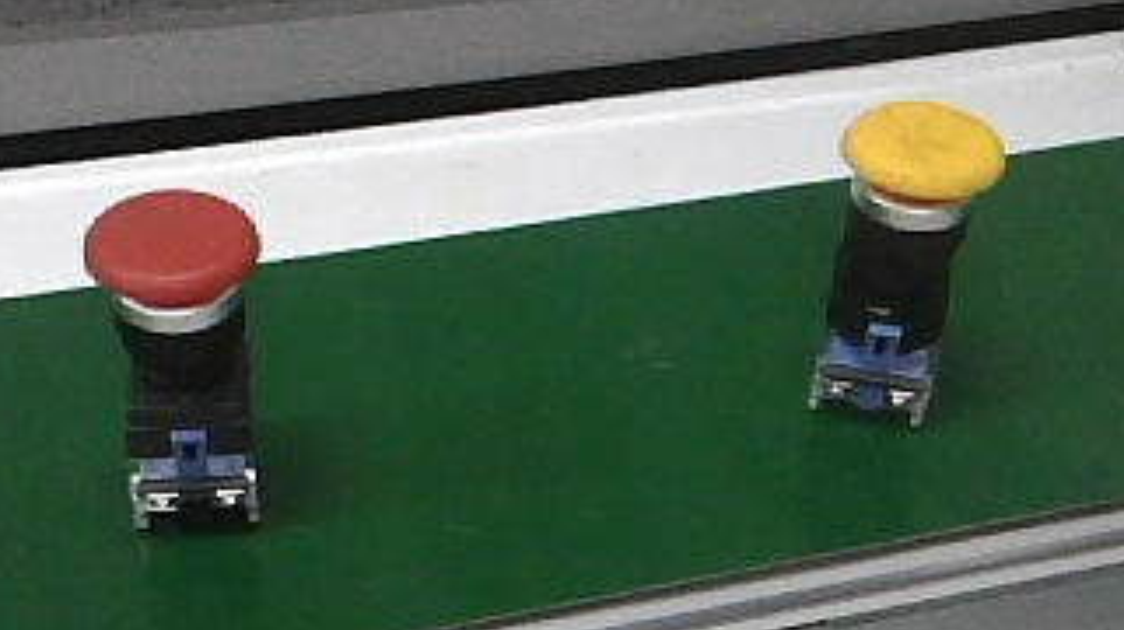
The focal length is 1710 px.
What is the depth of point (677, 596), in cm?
39.9
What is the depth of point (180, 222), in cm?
36.7
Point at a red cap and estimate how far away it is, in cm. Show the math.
Pixel: (173, 250)
Edge pixels: (85, 248), (257, 248)
Apparent size = 257 − 85 = 172 px
Physical size ≈ 3.6 cm
Depth = focal length × physical size ÷ apparent size = 1710 × 3.6 ÷ 172 = 35.8 cm
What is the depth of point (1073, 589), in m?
0.50
